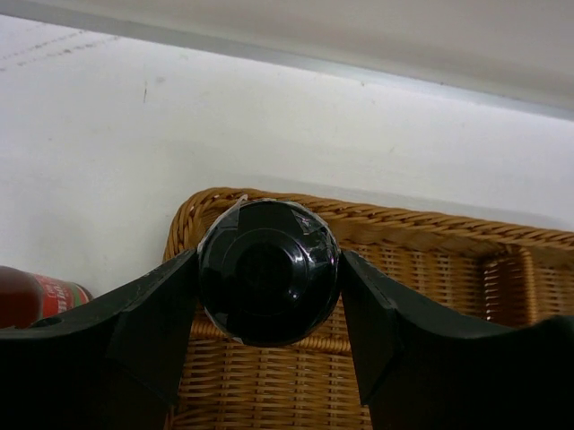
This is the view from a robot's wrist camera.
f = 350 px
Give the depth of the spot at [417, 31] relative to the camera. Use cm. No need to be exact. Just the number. 36
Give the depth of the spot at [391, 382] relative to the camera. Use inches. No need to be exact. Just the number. 3
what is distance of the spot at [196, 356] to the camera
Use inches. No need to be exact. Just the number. 11
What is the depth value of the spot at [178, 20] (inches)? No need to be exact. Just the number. 15
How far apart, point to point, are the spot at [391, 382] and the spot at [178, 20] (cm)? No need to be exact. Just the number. 42
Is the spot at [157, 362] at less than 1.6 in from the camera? No.
